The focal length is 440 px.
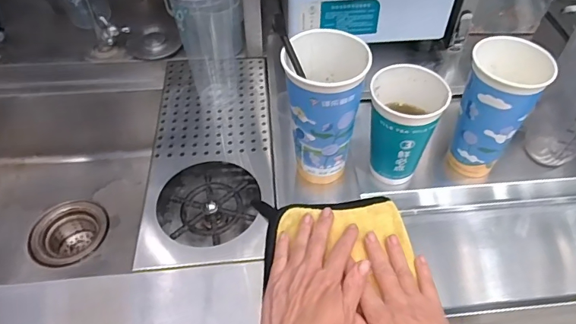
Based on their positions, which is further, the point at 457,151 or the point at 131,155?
the point at 131,155

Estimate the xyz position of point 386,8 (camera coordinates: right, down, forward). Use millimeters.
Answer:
(143, -221, 611)

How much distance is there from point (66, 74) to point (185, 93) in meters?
0.20

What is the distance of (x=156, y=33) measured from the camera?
682 millimetres

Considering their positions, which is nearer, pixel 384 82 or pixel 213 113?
pixel 384 82

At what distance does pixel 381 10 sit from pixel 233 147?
0.944ft

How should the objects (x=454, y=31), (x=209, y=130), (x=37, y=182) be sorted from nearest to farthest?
(x=209, y=130), (x=454, y=31), (x=37, y=182)

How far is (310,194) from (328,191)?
23mm

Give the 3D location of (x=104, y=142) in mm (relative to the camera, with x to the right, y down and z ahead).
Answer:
(-320, -36, 800)

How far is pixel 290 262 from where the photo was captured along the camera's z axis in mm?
438

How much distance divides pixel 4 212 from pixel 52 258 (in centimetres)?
11.9

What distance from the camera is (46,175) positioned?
0.78 meters

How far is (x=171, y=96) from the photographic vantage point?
2.047 feet

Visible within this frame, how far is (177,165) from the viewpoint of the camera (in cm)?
54.9

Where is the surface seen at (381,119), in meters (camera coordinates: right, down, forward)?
(0.104, -0.048, 0.474)

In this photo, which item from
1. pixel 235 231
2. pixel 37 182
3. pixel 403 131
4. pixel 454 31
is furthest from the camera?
pixel 37 182

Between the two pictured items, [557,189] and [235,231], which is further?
[557,189]

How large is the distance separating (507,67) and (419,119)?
13.7cm

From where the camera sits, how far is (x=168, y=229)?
1.777ft

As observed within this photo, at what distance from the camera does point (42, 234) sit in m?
0.70

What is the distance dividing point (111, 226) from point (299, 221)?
0.37 meters

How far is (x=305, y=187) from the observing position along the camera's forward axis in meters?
0.54

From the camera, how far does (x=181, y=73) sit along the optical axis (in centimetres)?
65.1
